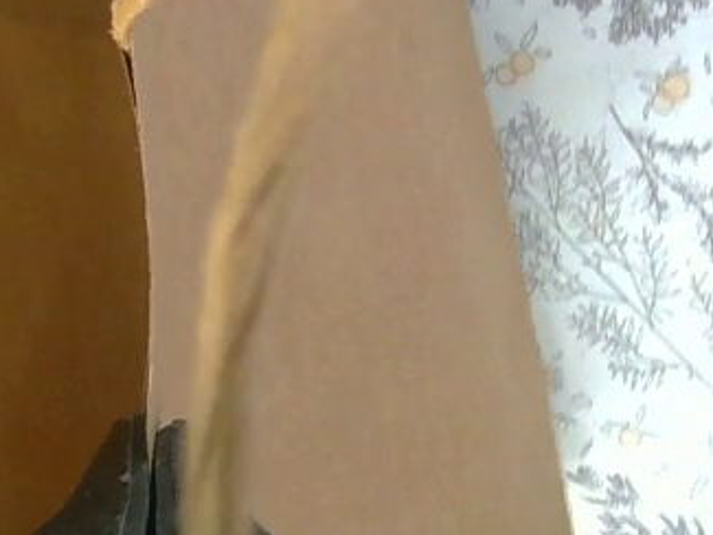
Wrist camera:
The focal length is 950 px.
Question: What's the depth to the point at (707,205)? Report lengths in cm. Number only.
Answer: 43.1

Question: distance camera the point at (200,3)
Report lengths in cm. Number only.
Answer: 15.9

Question: Guess how far the point at (55,40) is from the lens. Report lengths in cm. Number only.
Answer: 23.4

